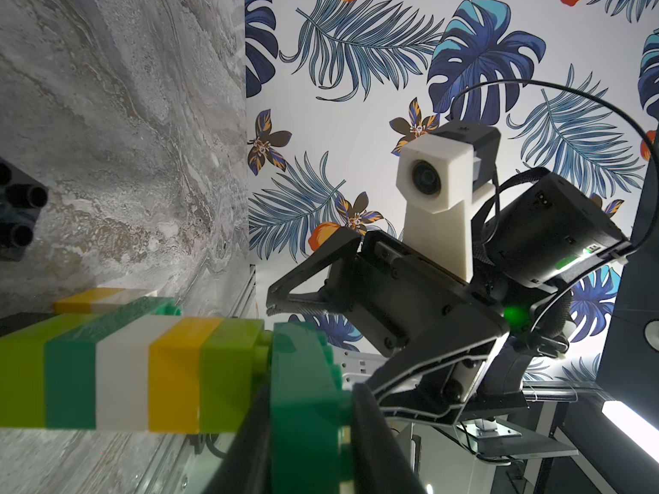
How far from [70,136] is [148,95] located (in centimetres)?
9.0

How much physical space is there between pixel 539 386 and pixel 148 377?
106.2 centimetres

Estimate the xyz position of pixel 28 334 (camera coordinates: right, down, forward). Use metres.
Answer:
(-0.113, 0.031, 0.104)

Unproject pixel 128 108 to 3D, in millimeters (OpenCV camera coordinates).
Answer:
(-143, -92, 195)

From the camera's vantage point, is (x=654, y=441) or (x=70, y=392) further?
(x=654, y=441)

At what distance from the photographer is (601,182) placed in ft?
2.376

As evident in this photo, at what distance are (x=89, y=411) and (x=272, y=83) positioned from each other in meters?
0.626

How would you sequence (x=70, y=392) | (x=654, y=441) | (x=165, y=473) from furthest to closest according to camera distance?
1. (x=654, y=441)
2. (x=165, y=473)
3. (x=70, y=392)

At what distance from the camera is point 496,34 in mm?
616

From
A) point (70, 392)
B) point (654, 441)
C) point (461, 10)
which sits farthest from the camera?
point (654, 441)

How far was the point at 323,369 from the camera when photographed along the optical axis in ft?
0.288

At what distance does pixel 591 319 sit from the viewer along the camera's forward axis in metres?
0.829

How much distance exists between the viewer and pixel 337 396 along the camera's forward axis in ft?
0.245

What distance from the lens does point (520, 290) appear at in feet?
0.781

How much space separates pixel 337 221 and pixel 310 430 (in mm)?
630

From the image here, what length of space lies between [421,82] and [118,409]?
0.710 metres

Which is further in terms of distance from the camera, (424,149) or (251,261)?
(251,261)

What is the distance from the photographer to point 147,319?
0.125 meters

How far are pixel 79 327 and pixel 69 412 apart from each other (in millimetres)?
29

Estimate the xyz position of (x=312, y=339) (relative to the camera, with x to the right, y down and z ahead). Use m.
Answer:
(-0.007, 0.032, 0.110)

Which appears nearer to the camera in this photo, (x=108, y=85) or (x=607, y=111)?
(x=108, y=85)

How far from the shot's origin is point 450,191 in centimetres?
15.9

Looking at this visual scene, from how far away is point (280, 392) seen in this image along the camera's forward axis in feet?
0.241
